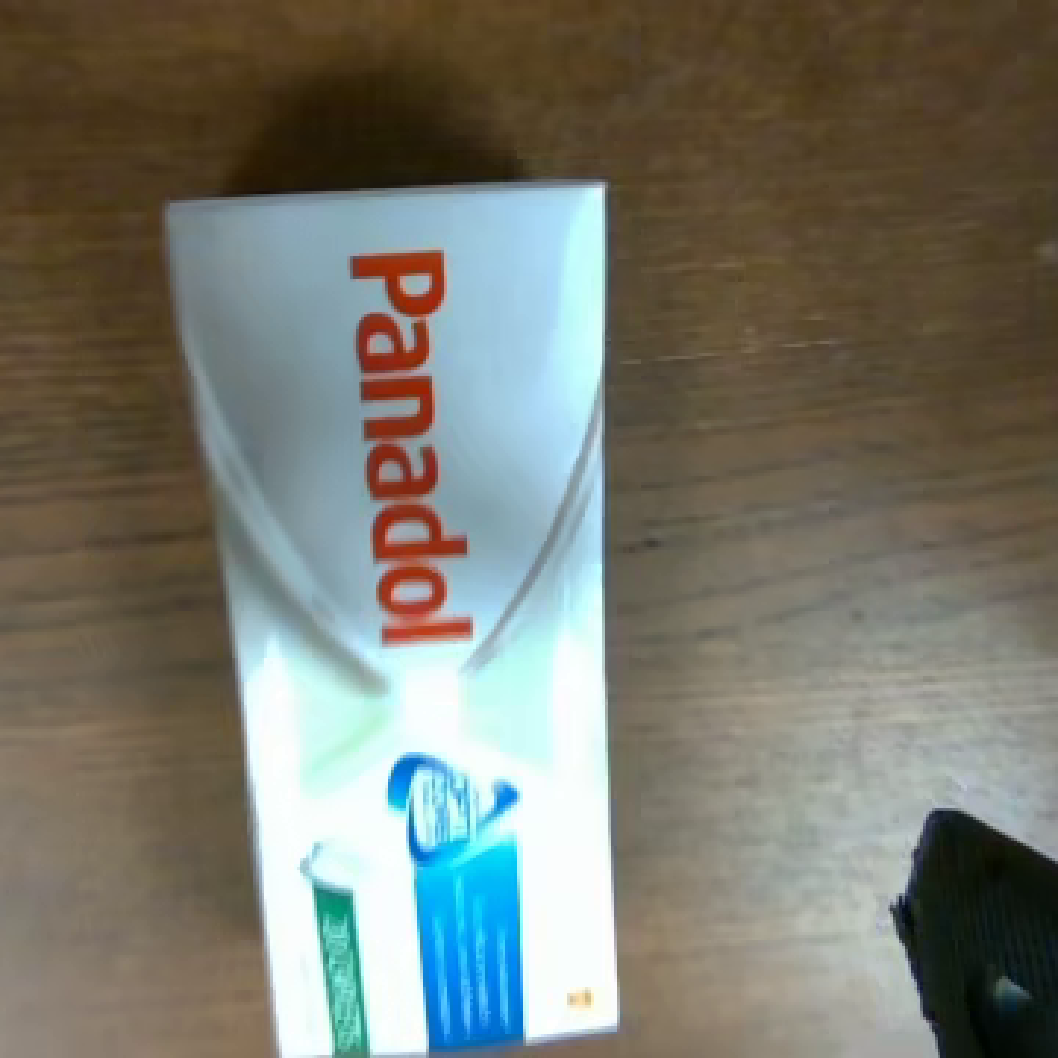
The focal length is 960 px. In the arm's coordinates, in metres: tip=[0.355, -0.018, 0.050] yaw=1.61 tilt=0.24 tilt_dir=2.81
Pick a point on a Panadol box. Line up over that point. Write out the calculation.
Panadol box: pixel (407, 589)
Going straight down, the gripper lands at: (427, 736)
Offset right in the image ≈ -0.003 m
Offset up in the image ≈ 0.020 m
Image right, in the arm's axes = (cos(yaw), sin(yaw)) = (cos(1.61), sin(1.61)) = (-0.039, 0.999)
Image up, in the arm's axes = (-sin(yaw), cos(yaw)) = (-0.999, -0.039)
Move = offset right × image right + offset up × image up = -0.003 × (-0.039, 0.999) + 0.020 × (-0.999, -0.039) = (-0.020, -0.004) m
New position = tip + move = (0.355, -0.018) + (-0.020, -0.004) = (0.335, -0.022) m
Distance to move = √((-0.020)² + (-0.004)²) = 0.02040 m
Lined up already (within 0.02 m)? 0.02040 ≥ 0.02, so no
